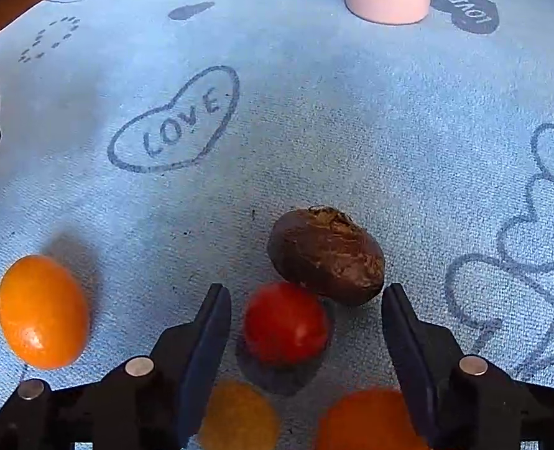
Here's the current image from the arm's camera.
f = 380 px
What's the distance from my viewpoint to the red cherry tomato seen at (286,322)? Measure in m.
Measured from the camera, the red cherry tomato seen at (286,322) is 0.111 m away.
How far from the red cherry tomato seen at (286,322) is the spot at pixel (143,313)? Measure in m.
Straight-line distance, the spot at pixel (143,313) to the red cherry tomato seen at (286,322): 0.059 m.
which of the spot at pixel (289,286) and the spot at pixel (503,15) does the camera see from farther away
When the spot at pixel (289,286) and the spot at pixel (503,15) are compared by camera distance, the farther is the spot at pixel (503,15).
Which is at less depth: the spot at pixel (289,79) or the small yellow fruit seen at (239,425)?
Out of the spot at pixel (289,79) and the small yellow fruit seen at (239,425), closest to the camera is the small yellow fruit seen at (239,425).
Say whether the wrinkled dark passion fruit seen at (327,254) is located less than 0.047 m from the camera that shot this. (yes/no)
No.
